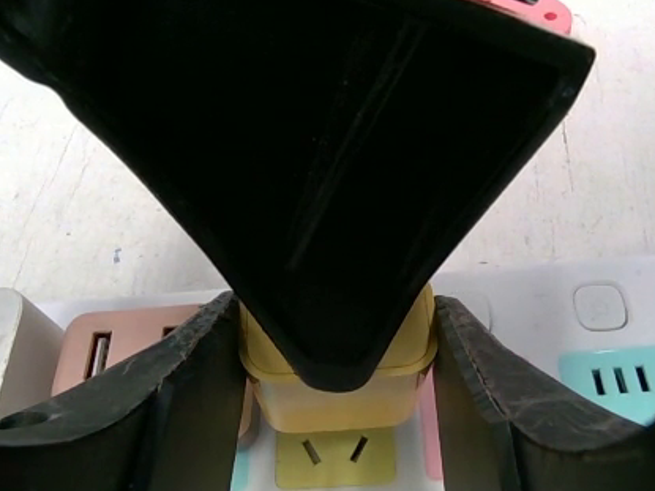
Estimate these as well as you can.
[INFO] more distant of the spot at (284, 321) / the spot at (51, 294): The spot at (51, 294).
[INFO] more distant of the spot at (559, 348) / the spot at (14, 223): The spot at (14, 223).
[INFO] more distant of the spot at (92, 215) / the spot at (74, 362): The spot at (92, 215).
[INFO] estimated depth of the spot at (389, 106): 3.2 in.
